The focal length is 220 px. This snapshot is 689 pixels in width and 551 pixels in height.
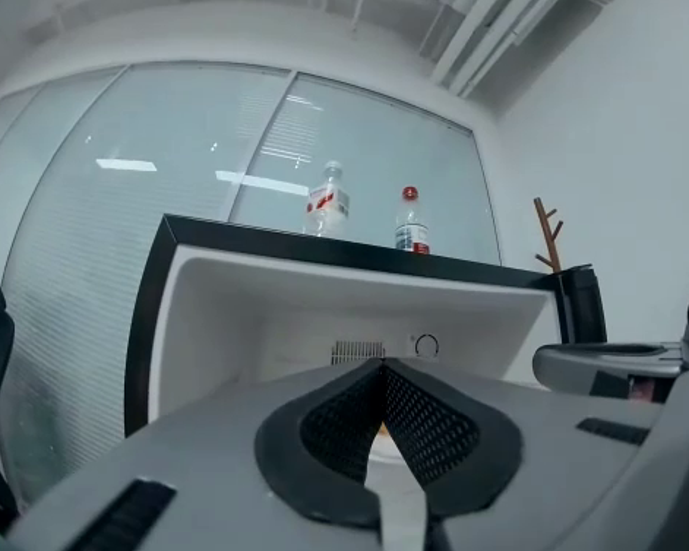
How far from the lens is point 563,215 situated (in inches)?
27.71

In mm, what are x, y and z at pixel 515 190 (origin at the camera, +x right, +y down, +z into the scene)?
(962, -471, 962)

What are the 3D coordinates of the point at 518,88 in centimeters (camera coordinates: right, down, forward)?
(114.4, -126.7, 88.9)

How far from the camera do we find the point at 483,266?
0.600ft

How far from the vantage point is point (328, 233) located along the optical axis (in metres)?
0.319

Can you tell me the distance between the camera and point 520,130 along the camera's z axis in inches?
36.68

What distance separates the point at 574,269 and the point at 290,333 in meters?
0.387

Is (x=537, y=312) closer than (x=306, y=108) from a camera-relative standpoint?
Yes

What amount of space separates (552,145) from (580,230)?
1.677 feet

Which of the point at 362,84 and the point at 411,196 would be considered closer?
the point at 411,196

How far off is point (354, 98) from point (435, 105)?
1.661ft

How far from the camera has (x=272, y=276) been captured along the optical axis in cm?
16.2

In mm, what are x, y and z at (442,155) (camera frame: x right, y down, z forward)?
(471, -590, 914)

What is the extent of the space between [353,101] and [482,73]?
0.924 m

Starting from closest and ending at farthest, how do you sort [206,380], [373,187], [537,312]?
[206,380] → [537,312] → [373,187]

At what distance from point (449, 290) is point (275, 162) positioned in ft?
2.505

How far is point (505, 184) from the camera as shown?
3.120 ft

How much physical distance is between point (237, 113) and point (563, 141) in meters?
1.552

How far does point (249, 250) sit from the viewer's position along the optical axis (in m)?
0.151

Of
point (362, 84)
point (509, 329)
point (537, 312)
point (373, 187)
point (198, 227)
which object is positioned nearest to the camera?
point (198, 227)

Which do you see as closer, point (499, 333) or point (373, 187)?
point (499, 333)

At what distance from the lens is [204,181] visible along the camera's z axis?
649 mm

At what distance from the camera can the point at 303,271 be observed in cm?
15.5
